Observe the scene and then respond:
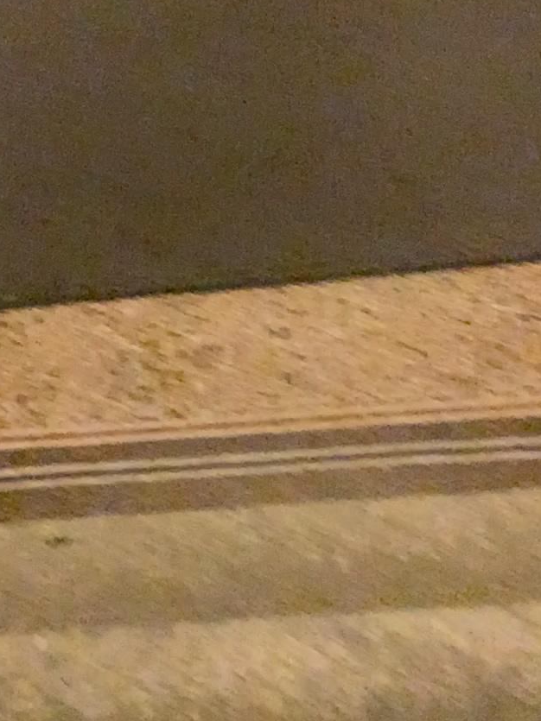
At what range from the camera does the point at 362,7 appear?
3.94m

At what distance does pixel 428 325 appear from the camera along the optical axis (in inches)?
122

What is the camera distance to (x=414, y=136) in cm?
351

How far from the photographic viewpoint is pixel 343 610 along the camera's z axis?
2.41m

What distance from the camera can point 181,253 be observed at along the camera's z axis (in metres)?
3.30

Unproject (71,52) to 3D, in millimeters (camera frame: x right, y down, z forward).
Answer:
(-575, -888, 3907)

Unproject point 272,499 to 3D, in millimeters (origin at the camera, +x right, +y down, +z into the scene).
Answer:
(3, 274, 2766)

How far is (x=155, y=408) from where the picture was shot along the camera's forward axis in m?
3.00

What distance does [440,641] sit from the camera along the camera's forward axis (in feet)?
7.45

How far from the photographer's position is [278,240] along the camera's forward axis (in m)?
3.30

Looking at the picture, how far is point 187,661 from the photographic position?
2305 millimetres
